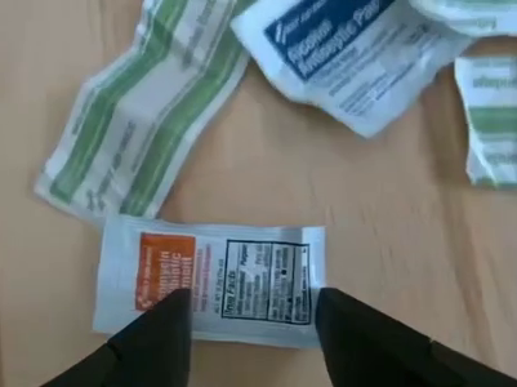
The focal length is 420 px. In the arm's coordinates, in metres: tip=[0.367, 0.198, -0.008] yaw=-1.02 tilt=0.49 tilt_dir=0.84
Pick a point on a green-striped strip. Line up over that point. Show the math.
Green-striped strip: pixel (183, 115)
Going straight down, the gripper lands at: (262, 302)
Gap right in the picture: about -0.021 m
Gap up in the picture: about 0.050 m
Picture right, in the arm's axes = (cos(yaw), sin(yaw)) = (cos(-1.02), sin(-1.02)) = (0.523, -0.852)
Picture up, in the arm's axes = (-sin(yaw), cos(yaw)) = (0.852, 0.523)
Move = gap right * picture right + gap up * picture up = -0.021 * (0.523, -0.852) + 0.050 * (0.852, 0.523) = (0.032, 0.044) m
New position = tip + move = (0.367, 0.198) + (0.032, 0.044) = (0.399, 0.242) m
Distance to move = sqrt(0.032^2 + 0.044^2) = 0.054 m
Lined up before the move (within 0.02 m)? 0.054 >= 0.02, so no
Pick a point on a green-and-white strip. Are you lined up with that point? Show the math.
Green-and-white strip: pixel (150, 102)
Going straight down, the gripper lands at: (262, 302)
Gap right in the picture: about -0.030 m
Gap up in the picture: about 0.054 m
Picture right, in the arm's axes = (cos(yaw), sin(yaw)) = (cos(-1.02), sin(-1.02)) = (0.523, -0.852)
Picture up, in the arm's axes = (-sin(yaw), cos(yaw)) = (0.852, 0.523)
Move = gap right * picture right + gap up * picture up = -0.030 * (0.523, -0.852) + 0.054 * (0.852, 0.523) = (0.030, 0.054) m
New position = tip + move = (0.367, 0.198) + (0.030, 0.054) = (0.397, 0.252) m
Distance to move = sqrt(0.030^2 + 0.054^2) = 0.062 m
Lined up (within 0.02 m)? 0.062 >= 0.02, so no
